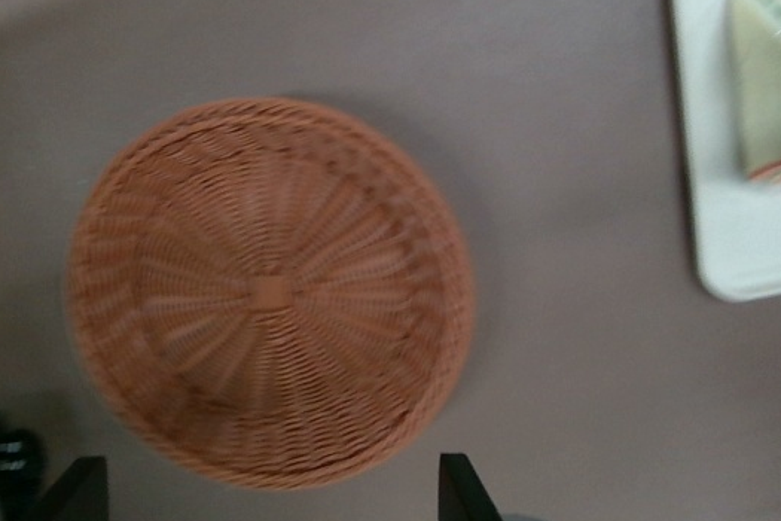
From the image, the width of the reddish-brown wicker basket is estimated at 282 millimeters.
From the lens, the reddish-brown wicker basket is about 452 millimeters away.
